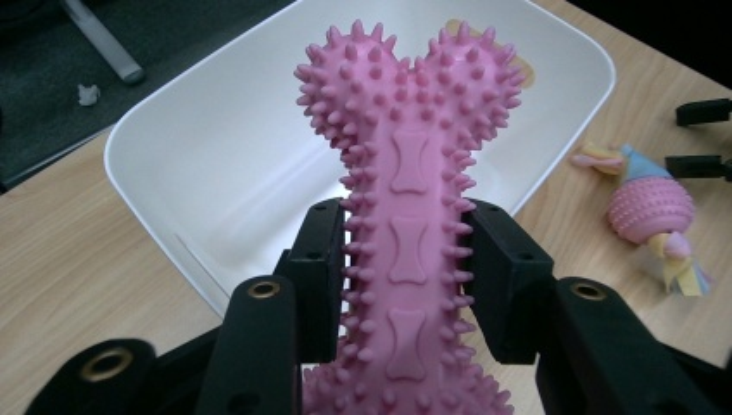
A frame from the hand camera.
* **point [587, 64] camera range:** 233 millimeters
* **point [159, 166] depth estimate:** 225 millimeters
* **3D distance between point [587, 64] and point [420, 21]:** 137 millimeters
